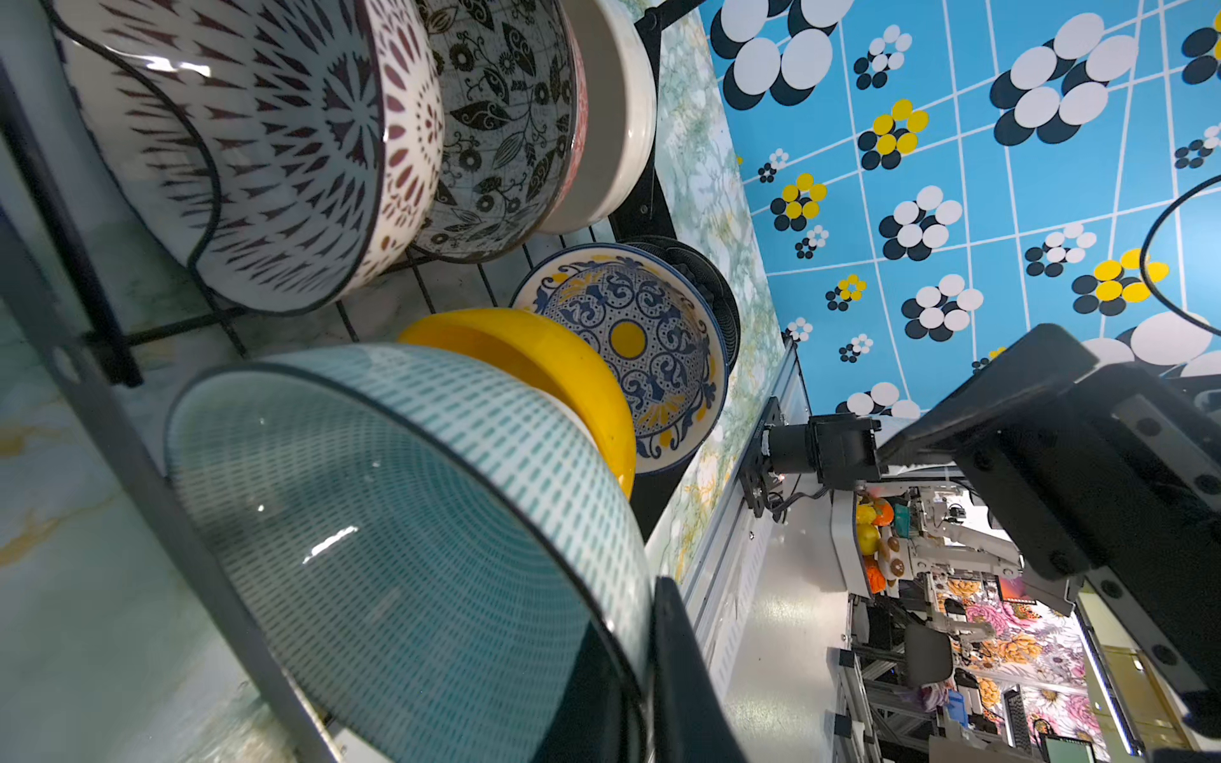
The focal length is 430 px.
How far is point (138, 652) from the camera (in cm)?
12.8
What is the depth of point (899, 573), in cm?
84.9
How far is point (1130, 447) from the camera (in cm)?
15.9
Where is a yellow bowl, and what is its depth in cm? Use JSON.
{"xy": [515, 340], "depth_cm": 14.6}
